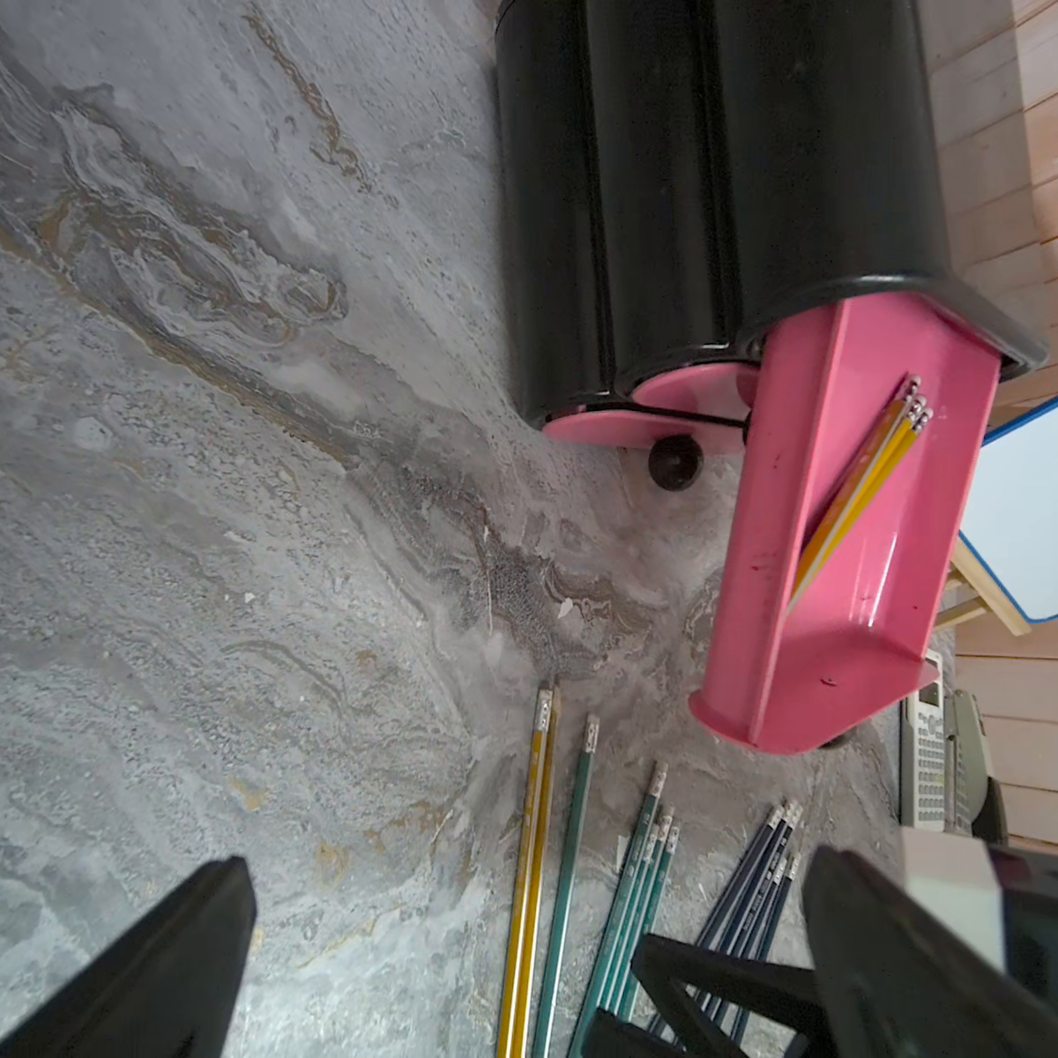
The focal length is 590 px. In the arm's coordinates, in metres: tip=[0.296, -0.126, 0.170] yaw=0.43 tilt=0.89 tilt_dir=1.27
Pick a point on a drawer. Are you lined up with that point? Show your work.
Drawer: at (844, 642)
Going straight down, the gripper lands at: (254, 743)
Offset right in the picture ≈ 0.263 m
Offset up in the picture ≈ 0.030 m
Picture right, in the arm's axes = (cos(yaw), sin(yaw)) = (cos(0.43), sin(0.43)) = (0.909, 0.417)
Picture up, in the arm's axes = (-sin(yaw), cos(yaw)) = (-0.417, 0.909)
Move = offset right × picture right + offset up × picture up = 0.263 × (0.909, 0.417) + 0.030 × (-0.417, 0.909) = (0.227, 0.137) m
Target = tip + move = (0.296, -0.126) + (0.227, 0.137) = (0.523, 0.011) m
Distance to move = √(0.227² + 0.137²) = 0.265 m
Lined up (within 0.02 m)? 0.265 ≥ 0.02, so no
